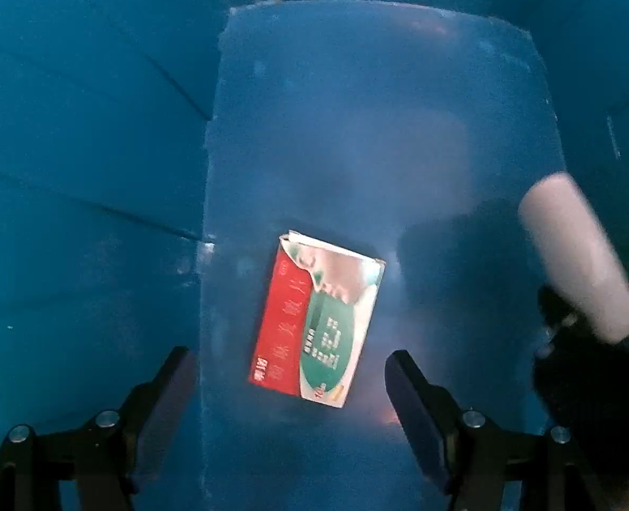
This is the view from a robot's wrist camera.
Work out how far point (517, 181) is from the camera's viewpoint. In centimeters, please.
Answer:
23.4
Work out how far point (356, 172) is from the camera's viewpoint. In centimeters, please.
Answer:
24.5
Work out how far point (396, 318) is from the camera's viewpoint. In centimeters, please.
Answer:
23.9
Work out how far point (479, 138) is from the camera's viewpoint. In centimeters, please.
Answer:
23.8
Work out how far point (249, 51) is from the camera's viewpoint. In centimeters, please.
Answer:
25.5
